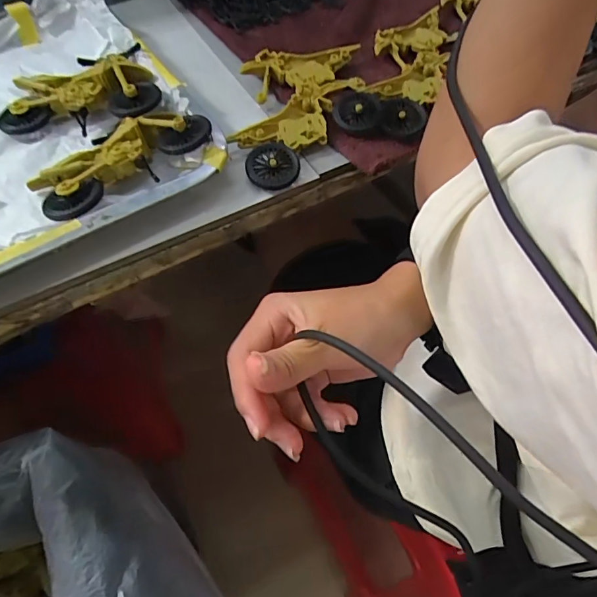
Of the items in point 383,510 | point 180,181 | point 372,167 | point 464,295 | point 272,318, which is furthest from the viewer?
point 383,510

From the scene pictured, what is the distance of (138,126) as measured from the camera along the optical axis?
0.301 metres

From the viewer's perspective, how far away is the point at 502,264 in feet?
0.600

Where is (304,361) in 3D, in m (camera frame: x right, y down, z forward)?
(0.003, 0.032, 0.230)

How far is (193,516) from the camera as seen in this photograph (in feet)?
2.958

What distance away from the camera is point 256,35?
41.0cm

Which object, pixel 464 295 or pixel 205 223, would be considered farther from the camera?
pixel 205 223

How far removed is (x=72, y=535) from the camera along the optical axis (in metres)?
0.288

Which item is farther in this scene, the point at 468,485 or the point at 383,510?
the point at 383,510

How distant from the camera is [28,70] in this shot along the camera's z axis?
368 millimetres

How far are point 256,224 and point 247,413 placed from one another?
147mm

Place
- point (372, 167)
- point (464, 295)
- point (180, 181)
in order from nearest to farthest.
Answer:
point (464, 295)
point (180, 181)
point (372, 167)

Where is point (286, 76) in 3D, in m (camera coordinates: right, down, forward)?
(-0.010, -0.182, 0.363)

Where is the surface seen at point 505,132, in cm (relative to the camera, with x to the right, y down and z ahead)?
(9.4, -7.5, 20.3)

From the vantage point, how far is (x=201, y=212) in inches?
11.88

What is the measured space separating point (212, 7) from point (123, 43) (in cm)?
11.8

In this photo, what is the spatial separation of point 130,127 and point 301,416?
222 millimetres

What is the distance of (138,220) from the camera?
0.278 m

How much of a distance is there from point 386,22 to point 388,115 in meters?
0.161

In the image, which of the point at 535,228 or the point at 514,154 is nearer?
the point at 535,228

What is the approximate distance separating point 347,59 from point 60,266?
288mm

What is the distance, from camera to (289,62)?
370 millimetres

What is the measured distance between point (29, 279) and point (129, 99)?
5.80 inches
